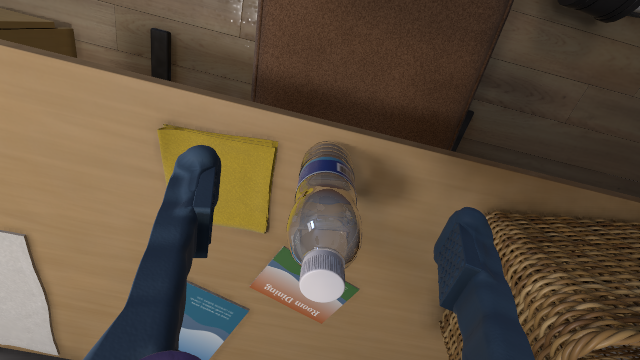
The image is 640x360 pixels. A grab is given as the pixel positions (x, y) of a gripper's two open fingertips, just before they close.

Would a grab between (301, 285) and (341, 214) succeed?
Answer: Yes

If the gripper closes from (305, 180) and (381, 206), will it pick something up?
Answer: No

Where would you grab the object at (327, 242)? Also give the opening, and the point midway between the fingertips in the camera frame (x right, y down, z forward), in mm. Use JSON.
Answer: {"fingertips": [[274, 245], [369, 237]], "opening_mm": 70, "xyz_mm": [1, 45, 218]}

